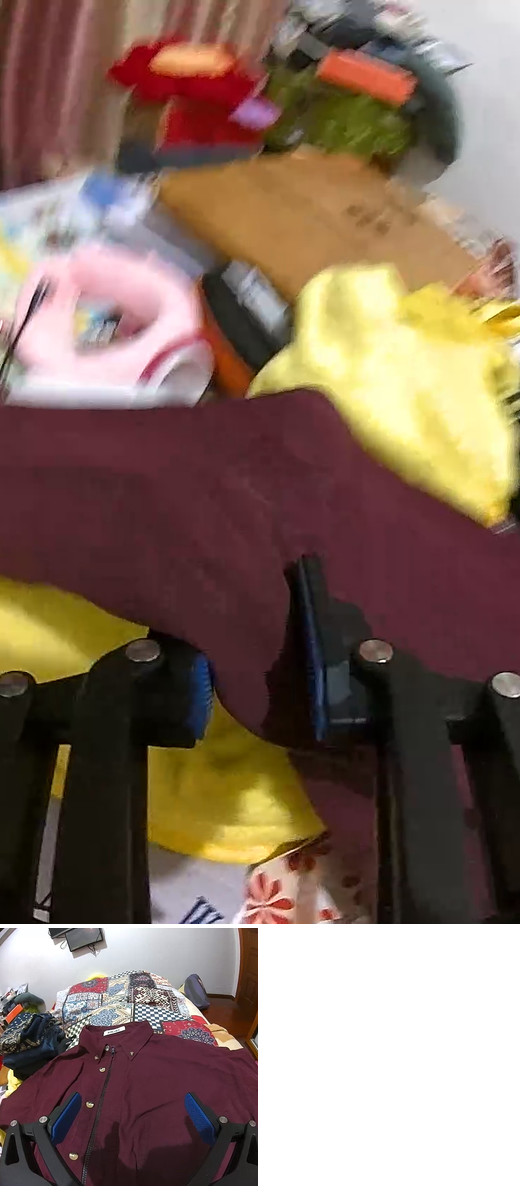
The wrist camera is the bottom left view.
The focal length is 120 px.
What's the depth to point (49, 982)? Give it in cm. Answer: 115 cm
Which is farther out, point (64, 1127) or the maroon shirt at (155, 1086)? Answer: the maroon shirt at (155, 1086)
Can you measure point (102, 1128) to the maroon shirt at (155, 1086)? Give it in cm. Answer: 12 cm
